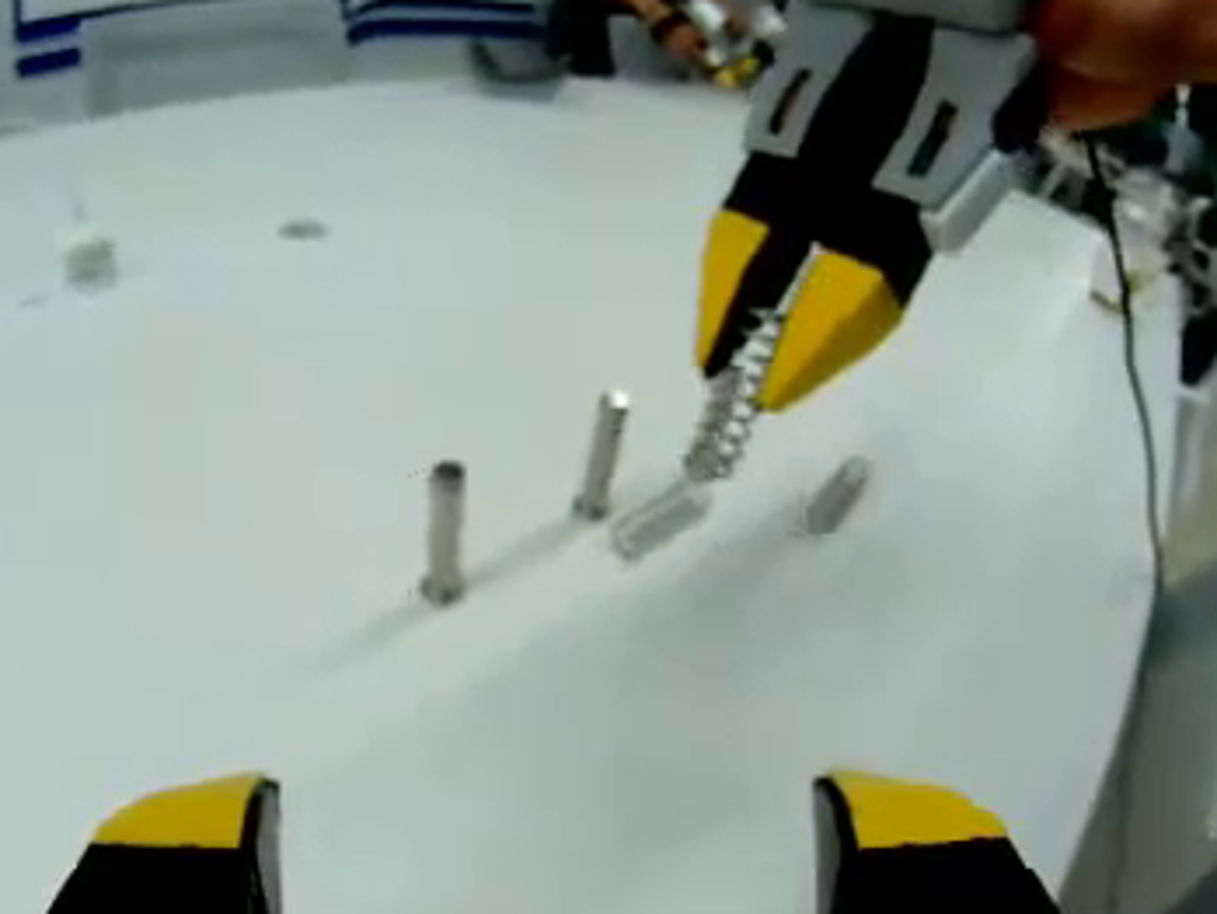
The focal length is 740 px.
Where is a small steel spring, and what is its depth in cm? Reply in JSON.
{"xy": [727, 413], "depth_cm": 20.5}
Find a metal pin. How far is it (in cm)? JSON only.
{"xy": [587, 507], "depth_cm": 30.9}
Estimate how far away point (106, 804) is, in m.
0.18
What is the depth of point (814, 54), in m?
0.19
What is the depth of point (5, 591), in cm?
22.8
